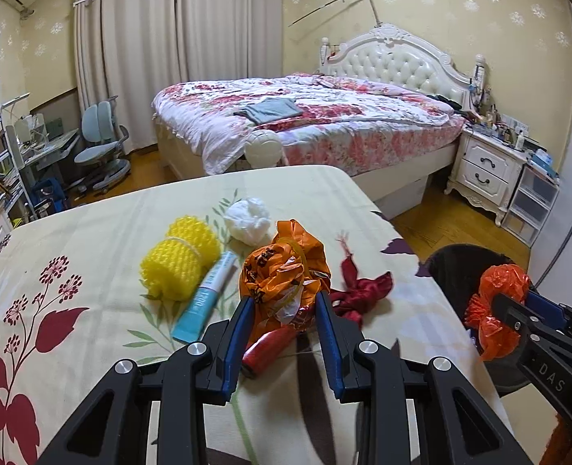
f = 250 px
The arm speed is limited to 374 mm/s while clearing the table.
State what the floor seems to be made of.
wood
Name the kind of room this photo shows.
a bedroom
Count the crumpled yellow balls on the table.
one
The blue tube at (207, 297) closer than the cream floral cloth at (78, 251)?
Yes.
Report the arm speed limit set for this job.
374 mm/s
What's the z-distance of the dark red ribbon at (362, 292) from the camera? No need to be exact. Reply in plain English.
189 mm from the camera.
